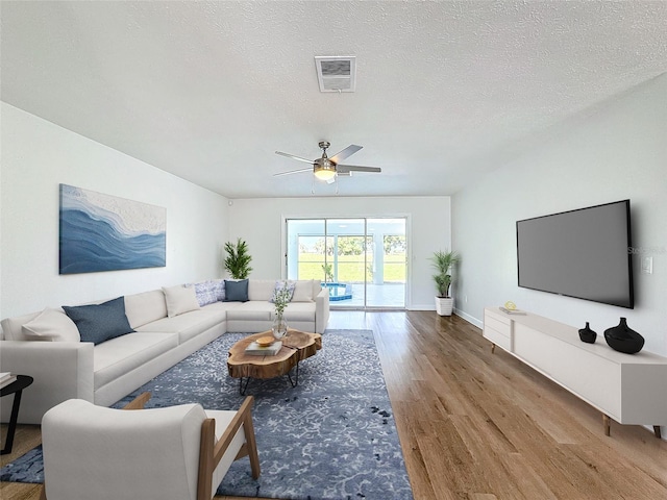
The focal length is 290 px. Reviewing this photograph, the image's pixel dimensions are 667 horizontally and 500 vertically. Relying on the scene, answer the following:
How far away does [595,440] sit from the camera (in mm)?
2086

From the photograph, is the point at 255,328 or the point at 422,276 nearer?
the point at 255,328

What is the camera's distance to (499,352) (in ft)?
12.9

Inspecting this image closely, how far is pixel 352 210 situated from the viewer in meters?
6.93

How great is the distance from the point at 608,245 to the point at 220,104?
3568 mm

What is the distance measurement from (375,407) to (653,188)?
9.02 ft

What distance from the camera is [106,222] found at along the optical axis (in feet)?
11.7

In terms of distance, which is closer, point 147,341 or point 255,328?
point 147,341

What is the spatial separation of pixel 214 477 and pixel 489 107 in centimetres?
321

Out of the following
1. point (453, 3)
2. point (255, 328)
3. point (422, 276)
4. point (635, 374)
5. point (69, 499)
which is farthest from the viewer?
point (422, 276)

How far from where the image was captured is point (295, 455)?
1.90m

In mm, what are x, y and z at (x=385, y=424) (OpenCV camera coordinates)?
(398, 1346, 2258)

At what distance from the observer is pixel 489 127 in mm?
2996

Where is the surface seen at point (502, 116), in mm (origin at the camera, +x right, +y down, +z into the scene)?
(1585, -1254, 2740)

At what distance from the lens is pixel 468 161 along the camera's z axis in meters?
4.19

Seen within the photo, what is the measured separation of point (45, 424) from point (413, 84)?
9.02ft

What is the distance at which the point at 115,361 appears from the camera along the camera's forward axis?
245cm

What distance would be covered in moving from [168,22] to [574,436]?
12.4 ft

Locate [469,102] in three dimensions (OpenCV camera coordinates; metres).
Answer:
(1.16, -1.25, 2.49)

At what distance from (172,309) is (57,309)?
54.3 inches

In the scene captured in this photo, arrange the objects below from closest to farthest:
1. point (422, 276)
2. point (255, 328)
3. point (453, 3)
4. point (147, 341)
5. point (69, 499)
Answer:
1. point (69, 499)
2. point (453, 3)
3. point (147, 341)
4. point (255, 328)
5. point (422, 276)

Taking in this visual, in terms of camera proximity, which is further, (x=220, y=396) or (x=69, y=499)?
(x=220, y=396)

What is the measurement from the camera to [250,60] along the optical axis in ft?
6.43
